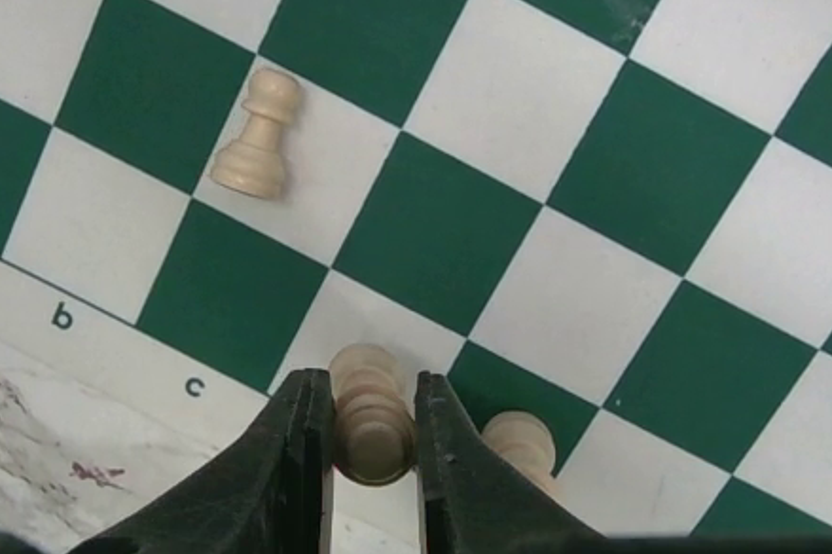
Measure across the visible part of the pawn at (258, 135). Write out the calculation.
True span ≈ 2.8 cm
Edge pixels: (243, 192), (277, 71)
Span in the image = sqrt((277 - 243)^2 + (192 - 71)^2) = 126 px
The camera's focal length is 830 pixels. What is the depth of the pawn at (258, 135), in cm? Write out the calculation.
Depth = focal length * true span / span in the image = 830 * 2.8 / 126 = 18.4 cm
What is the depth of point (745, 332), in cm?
19.4
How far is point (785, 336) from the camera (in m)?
0.19
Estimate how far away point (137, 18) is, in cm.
18.7
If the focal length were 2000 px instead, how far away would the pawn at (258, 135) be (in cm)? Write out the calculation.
Depth = focal length * true span / span in the image = 2000 * 2.8 / 126 = 44.4 cm
